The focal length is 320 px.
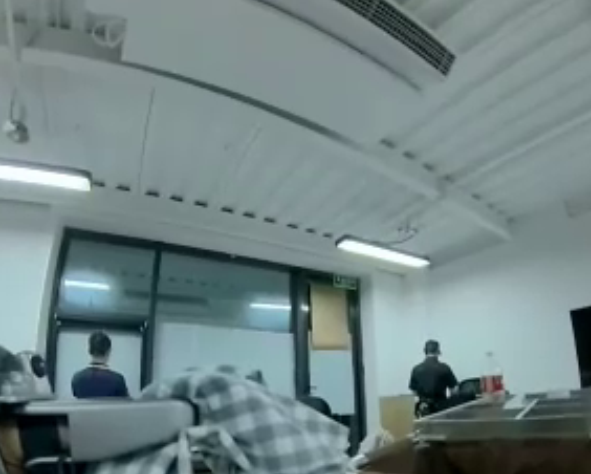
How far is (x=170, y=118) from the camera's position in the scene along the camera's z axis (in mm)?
2258

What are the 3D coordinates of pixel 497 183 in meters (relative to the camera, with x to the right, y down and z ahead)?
(1.849, -0.596, 2.665)

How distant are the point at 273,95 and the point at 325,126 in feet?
1.549

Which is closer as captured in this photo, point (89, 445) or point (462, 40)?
point (89, 445)

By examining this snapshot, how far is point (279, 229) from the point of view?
356.0 cm

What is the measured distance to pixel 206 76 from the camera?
1616 mm

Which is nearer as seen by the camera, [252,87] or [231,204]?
[252,87]

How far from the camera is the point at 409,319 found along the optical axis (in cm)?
390.6

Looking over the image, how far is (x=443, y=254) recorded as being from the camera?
3914 millimetres

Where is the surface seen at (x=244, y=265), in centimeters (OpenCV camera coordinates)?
(-59.4, 31.3, 371.6)

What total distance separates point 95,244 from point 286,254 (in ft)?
6.673

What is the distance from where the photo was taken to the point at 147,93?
2.047m

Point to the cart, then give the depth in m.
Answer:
(529, 460), 0.346 m

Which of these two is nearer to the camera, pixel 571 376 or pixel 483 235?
pixel 571 376

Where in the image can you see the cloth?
(225, 424)

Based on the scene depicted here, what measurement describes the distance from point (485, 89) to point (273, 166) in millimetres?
1673

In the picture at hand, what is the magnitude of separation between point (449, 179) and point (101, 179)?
3.108 m

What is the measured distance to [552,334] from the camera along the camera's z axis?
7.859 ft

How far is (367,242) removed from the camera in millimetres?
2907
